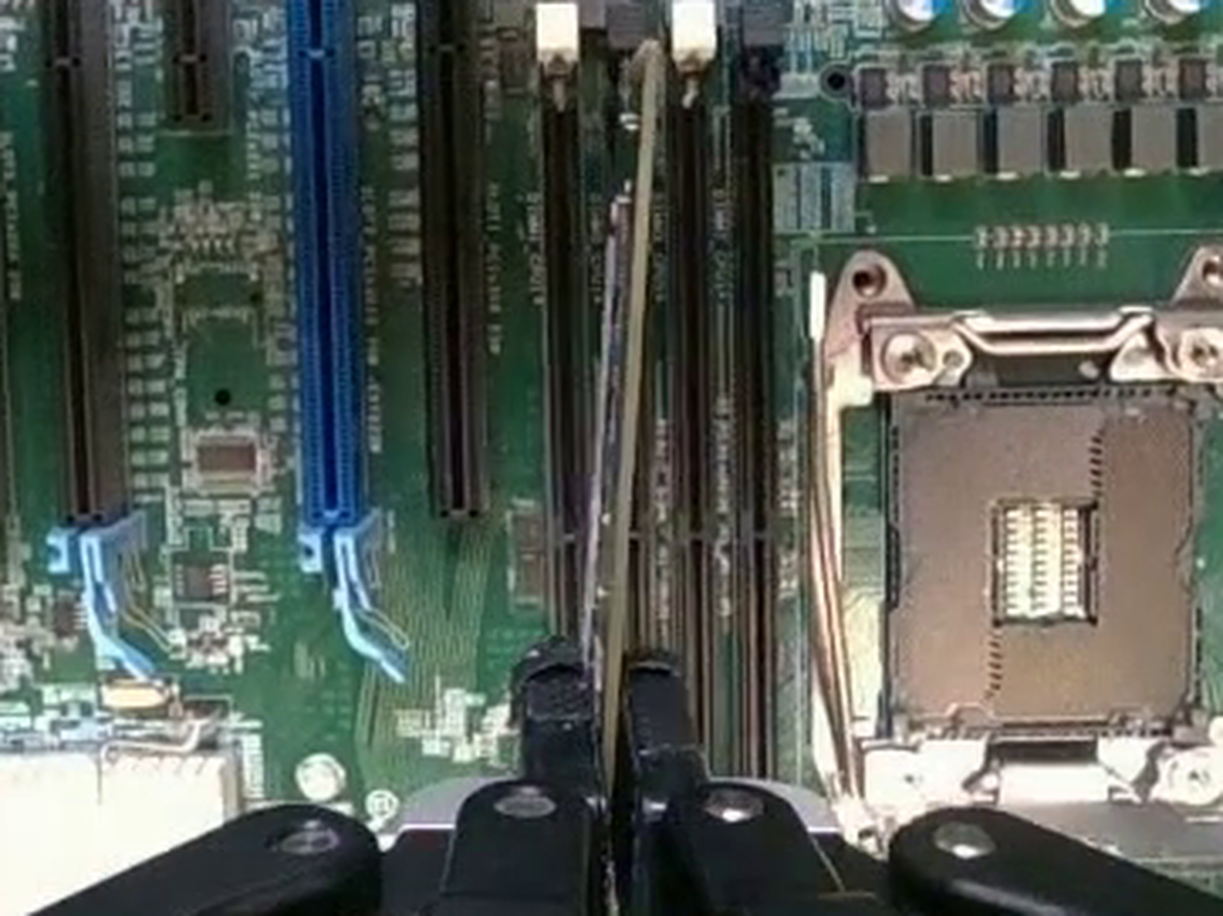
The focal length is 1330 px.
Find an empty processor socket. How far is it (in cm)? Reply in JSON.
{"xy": [1052, 552], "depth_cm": 21.7}
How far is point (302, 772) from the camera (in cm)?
22.7
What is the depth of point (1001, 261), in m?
0.216
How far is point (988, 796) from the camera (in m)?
0.217
